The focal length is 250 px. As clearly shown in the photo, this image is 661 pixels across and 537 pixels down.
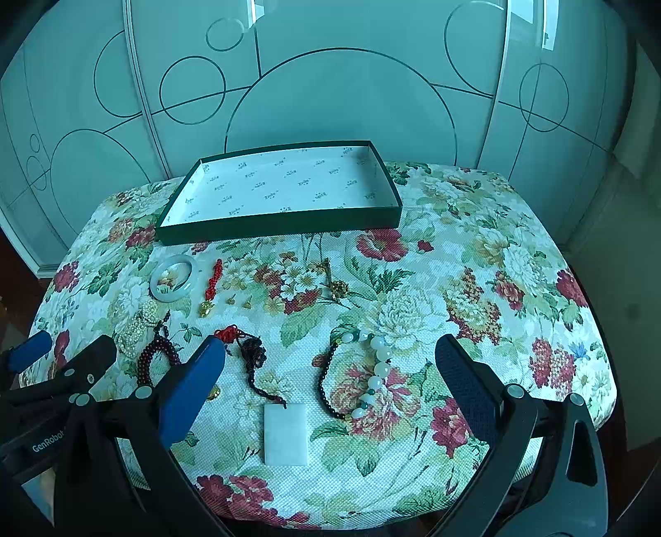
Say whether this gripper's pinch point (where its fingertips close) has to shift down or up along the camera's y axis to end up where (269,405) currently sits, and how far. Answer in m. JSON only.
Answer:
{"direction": "down", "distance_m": 0.078}

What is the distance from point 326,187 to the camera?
1.262 feet

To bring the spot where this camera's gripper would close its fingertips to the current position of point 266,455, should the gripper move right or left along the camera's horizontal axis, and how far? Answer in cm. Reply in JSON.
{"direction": "left", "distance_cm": 5.1}

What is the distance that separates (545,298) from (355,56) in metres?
0.48

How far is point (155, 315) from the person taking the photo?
0.24 metres

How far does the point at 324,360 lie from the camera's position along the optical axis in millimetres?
214

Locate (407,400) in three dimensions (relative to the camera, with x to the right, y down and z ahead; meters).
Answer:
(0.065, 0.113, 0.187)

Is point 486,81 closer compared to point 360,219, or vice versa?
point 360,219

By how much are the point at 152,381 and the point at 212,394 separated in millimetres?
74

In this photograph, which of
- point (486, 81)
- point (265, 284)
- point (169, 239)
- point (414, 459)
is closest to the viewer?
point (414, 459)

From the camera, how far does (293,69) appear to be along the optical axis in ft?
1.14

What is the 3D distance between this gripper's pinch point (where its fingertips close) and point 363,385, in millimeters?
98

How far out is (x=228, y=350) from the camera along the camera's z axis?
0.717 feet

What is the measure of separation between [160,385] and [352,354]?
0.17 metres

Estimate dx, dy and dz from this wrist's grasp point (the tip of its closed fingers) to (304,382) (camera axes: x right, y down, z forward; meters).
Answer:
(-0.023, 0.062, 0.071)

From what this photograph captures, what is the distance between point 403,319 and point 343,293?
0.215 feet

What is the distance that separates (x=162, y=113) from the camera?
0.37 m

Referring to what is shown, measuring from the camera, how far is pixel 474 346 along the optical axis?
21.4 centimetres

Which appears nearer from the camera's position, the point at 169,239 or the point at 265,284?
the point at 265,284

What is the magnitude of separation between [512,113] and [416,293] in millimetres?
526

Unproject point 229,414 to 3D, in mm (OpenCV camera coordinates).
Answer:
(-86, 126, 178)

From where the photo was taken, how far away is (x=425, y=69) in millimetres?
339

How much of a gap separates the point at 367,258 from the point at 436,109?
0.36 meters

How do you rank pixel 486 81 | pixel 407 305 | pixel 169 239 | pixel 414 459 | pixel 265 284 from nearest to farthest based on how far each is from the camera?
pixel 414 459
pixel 407 305
pixel 265 284
pixel 169 239
pixel 486 81

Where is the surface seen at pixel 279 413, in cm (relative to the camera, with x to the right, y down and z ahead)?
(-4.1, 11.9, 17.9)

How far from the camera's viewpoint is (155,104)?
350 millimetres

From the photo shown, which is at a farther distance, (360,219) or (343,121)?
(343,121)
